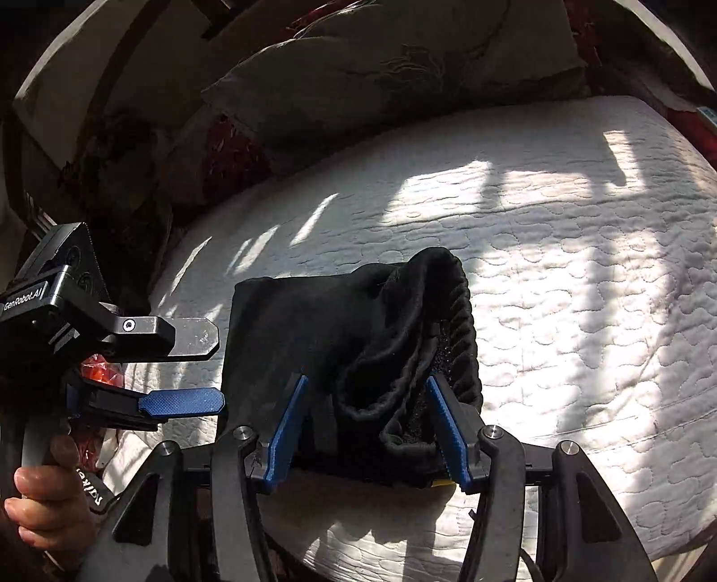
(1) So how far away from us is pixel x=257, y=473 in this picture?
Solution: 6.1 cm
(2) Depth difference? pixel x=231, y=108 vs. pixel x=448, y=130.
Solution: 5.5 cm
(3) What's the depth of pixel x=523, y=270 in this frame?
Solution: 17.5 cm
